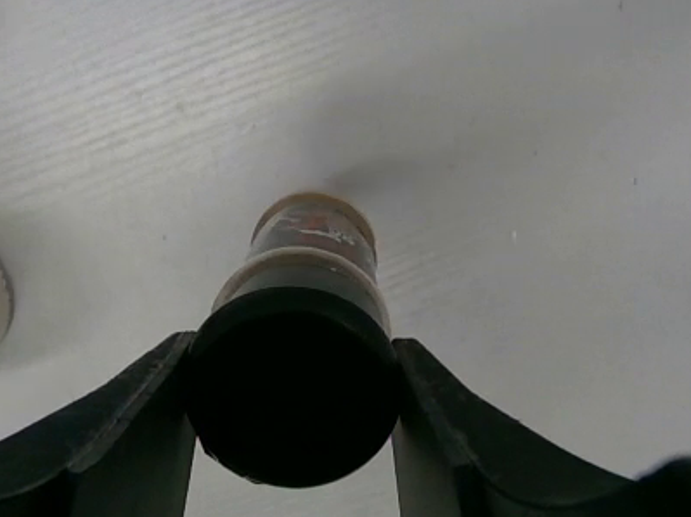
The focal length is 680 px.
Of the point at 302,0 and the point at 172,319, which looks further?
the point at 172,319

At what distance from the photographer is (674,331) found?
0.296 metres

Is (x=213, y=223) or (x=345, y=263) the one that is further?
(x=213, y=223)

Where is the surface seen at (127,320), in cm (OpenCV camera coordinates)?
(-9.2, 2.6, 28.2)

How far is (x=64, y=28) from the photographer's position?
0.254 meters

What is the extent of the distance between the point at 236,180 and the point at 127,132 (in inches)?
1.83

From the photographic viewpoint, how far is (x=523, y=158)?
275mm

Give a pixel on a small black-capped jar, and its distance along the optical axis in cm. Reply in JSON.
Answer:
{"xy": [297, 384], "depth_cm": 11.8}

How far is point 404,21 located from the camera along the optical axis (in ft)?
0.856

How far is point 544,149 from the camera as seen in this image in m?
0.275

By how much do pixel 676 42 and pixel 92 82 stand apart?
228 mm

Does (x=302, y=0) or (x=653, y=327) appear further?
(x=653, y=327)

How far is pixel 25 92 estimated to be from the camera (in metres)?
0.259

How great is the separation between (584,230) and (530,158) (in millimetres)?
39

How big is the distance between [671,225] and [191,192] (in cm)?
19.8

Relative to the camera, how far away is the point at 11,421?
11.40 inches

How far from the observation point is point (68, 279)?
27.7 cm

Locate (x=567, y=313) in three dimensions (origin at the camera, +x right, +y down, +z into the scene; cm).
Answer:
(9.4, 2.4, 29.2)
